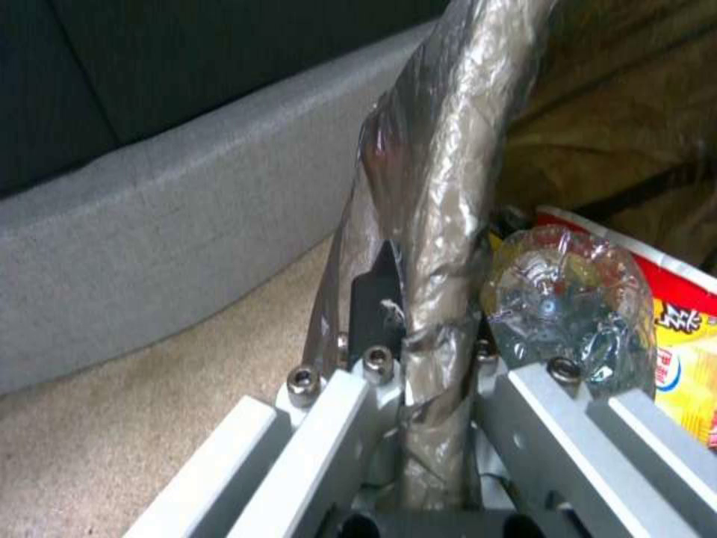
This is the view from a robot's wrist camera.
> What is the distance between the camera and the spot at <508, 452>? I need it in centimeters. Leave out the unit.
9.3
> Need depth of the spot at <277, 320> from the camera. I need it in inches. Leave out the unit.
18.8
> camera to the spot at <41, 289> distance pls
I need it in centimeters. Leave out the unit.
32.6
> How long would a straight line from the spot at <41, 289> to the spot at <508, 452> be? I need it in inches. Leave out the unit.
16.0
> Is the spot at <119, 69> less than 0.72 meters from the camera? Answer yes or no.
yes
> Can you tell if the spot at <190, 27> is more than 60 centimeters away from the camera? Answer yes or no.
no
